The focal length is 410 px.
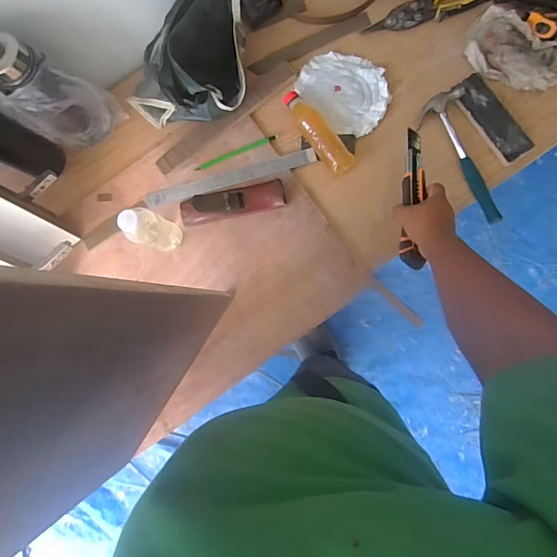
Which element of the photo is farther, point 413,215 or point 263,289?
point 263,289

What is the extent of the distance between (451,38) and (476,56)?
59mm

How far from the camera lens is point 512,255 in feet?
4.295

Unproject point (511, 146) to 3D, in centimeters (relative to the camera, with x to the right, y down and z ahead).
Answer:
(41.3, -23.6, 71.4)

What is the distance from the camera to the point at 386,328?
1.368 metres

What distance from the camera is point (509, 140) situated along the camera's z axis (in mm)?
715

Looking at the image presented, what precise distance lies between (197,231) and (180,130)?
202 mm

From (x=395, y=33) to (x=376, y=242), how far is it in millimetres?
408

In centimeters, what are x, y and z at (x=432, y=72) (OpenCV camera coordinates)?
(28.9, -38.9, 74.2)

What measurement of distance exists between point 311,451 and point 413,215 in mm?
411

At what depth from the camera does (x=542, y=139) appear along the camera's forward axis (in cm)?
72.1

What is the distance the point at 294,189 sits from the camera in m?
0.747

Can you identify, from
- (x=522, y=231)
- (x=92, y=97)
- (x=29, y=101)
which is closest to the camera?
(x=29, y=101)

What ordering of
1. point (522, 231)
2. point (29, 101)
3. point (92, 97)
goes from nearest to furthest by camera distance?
point (29, 101) → point (92, 97) → point (522, 231)

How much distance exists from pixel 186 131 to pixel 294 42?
0.283 m

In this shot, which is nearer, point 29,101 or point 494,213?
point 29,101

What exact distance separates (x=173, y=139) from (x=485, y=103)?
574 millimetres

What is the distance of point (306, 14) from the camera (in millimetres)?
766

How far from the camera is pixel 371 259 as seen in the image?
752 millimetres

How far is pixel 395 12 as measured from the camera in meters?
0.743

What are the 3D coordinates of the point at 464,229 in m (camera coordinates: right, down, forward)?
(0.608, -0.165, 1.343)

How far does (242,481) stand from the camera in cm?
29.6

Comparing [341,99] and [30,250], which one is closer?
[30,250]
